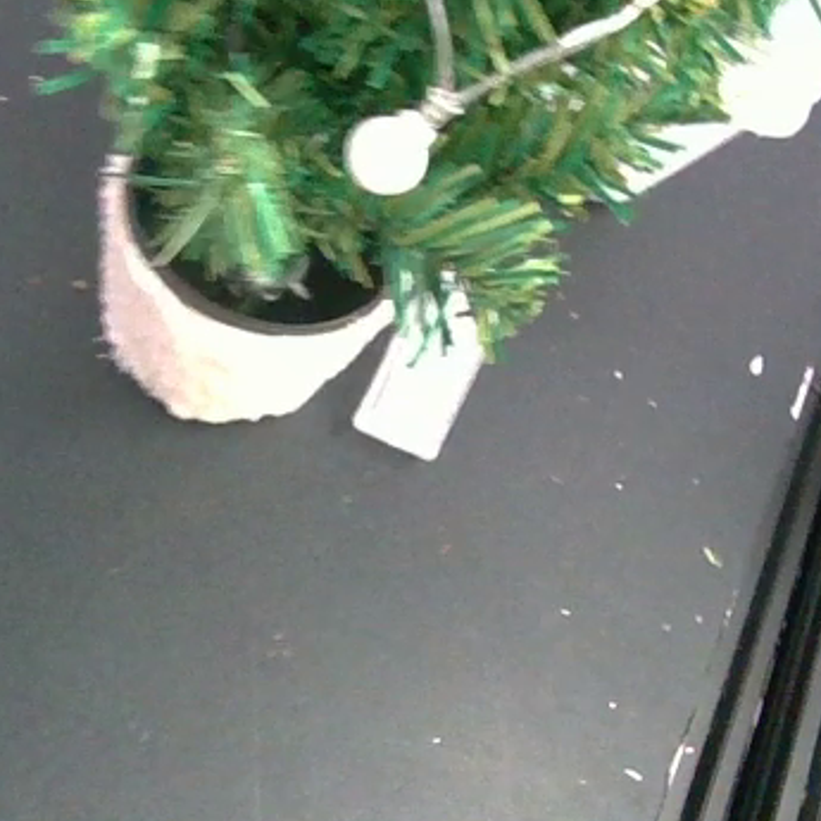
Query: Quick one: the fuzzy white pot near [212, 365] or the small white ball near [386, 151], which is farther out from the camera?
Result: fuzzy white pot
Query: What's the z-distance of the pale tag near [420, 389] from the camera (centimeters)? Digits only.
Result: 38.7
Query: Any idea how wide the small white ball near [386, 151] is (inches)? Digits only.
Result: 0.7
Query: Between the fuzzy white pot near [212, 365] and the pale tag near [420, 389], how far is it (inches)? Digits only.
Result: 4.6
